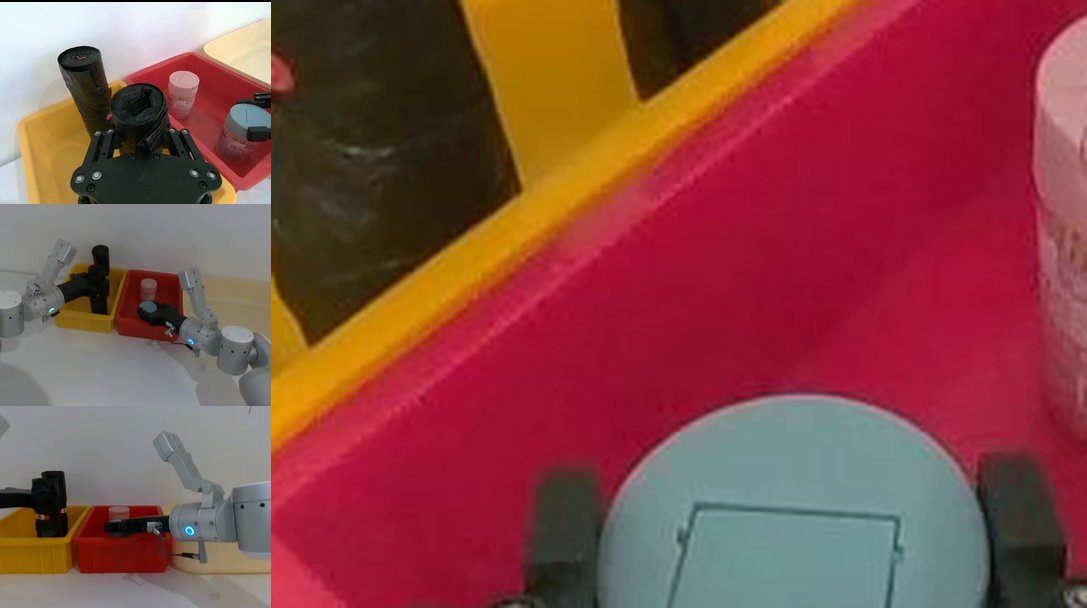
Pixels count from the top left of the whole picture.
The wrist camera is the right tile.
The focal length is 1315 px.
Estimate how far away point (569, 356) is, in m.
0.228
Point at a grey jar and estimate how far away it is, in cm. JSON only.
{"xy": [795, 596], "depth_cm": 15.0}
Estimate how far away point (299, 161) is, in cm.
24.6
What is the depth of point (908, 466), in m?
0.160
